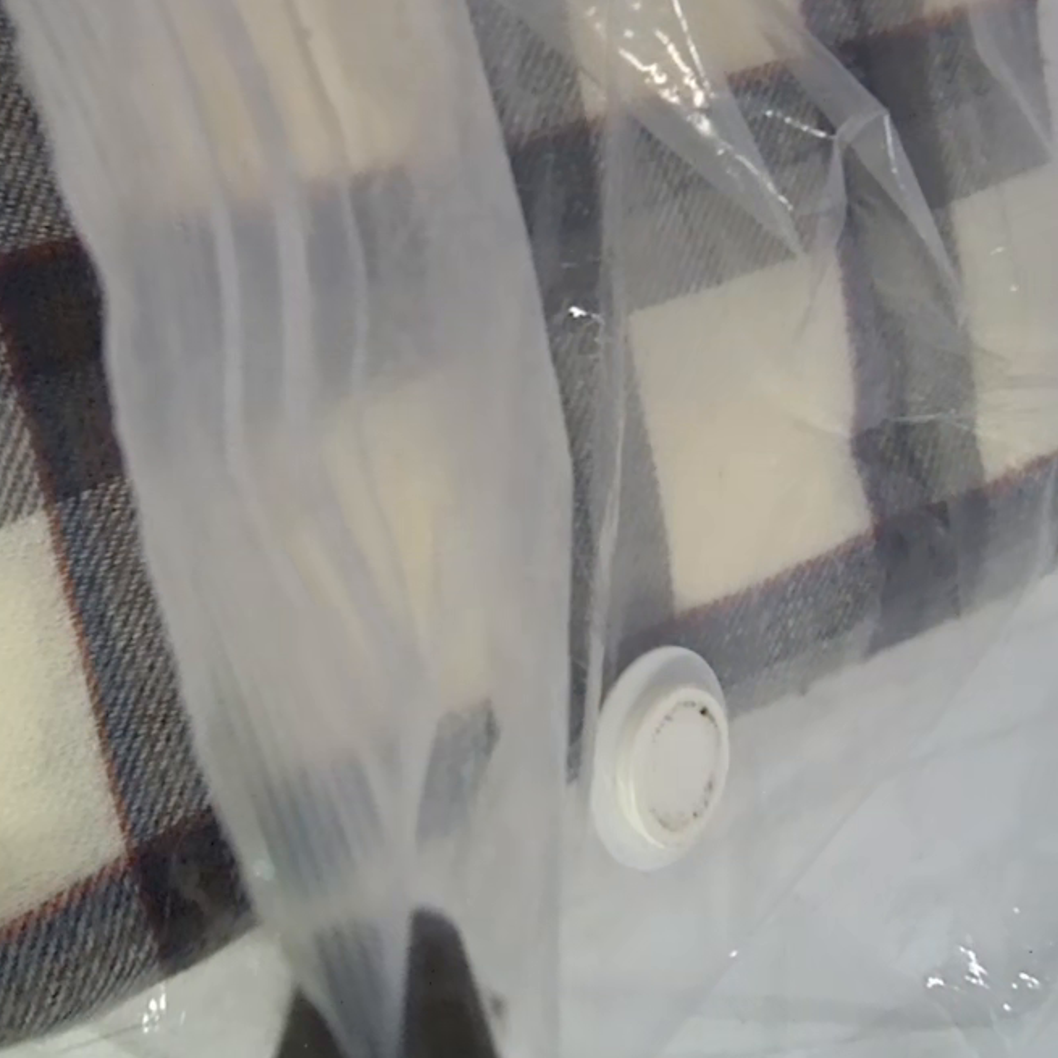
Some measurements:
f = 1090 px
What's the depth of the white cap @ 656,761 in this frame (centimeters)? approx. 32.5 centimeters
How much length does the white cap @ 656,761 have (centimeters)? approx. 6.9 centimeters
